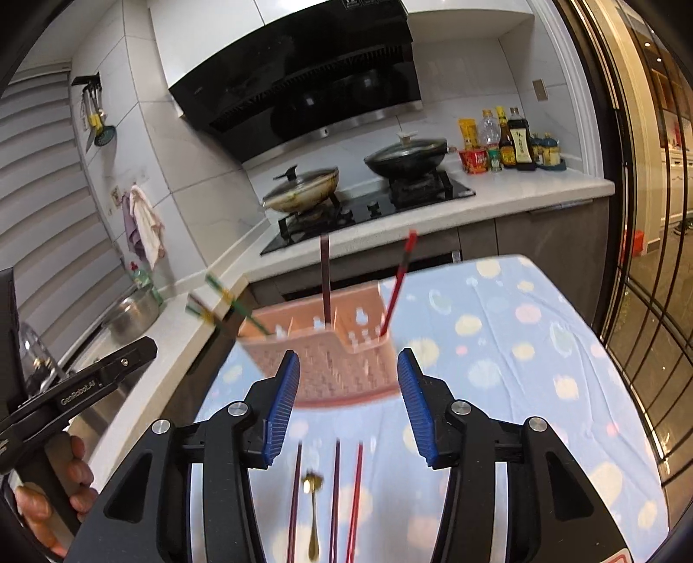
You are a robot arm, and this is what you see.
In this image, the depth of the point at x=466, y=411 is roughly 7.0 centimeters.
In this image, the depth of the point at x=369, y=473 is roughly 25.6 centimeters.
In this image, the depth of the point at x=167, y=318 is roughly 75.3 centimeters.
In this image, the depth of the point at x=238, y=433 is roughly 6.6 centimeters.
In this image, the depth of the point at x=168, y=192 is roughly 71.1 centimeters.
In this image, the depth of the point at x=349, y=114 is roughly 97.8 centimeters.
The distance from the point at x=466, y=411 to the point at x=369, y=473 is 25.3 centimeters.
